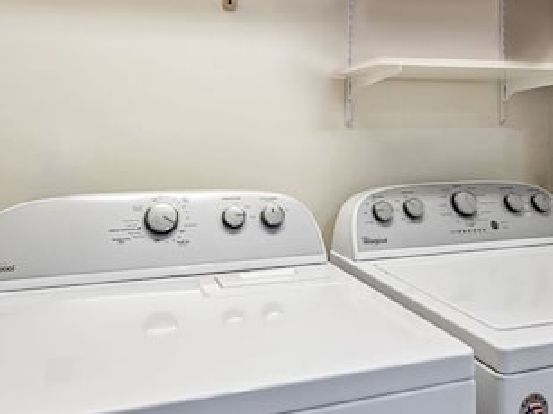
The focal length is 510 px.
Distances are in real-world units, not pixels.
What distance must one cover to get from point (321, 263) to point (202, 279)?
10.7 inches

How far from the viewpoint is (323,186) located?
54.9 inches

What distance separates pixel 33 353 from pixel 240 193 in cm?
56

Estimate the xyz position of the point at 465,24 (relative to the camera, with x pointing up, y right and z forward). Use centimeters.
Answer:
(55, 57, 144)

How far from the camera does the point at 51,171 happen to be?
1217 millimetres

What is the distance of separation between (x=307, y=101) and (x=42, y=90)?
0.65m

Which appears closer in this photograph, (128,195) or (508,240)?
(128,195)

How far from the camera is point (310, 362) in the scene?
2.19 feet

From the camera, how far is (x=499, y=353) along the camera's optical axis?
2.36 feet

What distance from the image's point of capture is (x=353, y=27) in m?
1.36

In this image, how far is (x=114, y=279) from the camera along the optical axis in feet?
3.53

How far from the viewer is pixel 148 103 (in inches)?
49.2

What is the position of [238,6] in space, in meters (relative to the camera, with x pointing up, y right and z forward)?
(0.52, -0.10, 1.27)

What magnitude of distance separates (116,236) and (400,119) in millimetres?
832

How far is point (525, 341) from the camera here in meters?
0.73

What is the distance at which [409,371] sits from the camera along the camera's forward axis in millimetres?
660

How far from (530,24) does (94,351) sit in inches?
58.8

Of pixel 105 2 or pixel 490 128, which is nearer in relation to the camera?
pixel 105 2

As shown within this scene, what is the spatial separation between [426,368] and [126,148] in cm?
88

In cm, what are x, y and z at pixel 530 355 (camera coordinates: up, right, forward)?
(-20, 35, 72)

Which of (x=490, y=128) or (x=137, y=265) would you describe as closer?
(x=137, y=265)
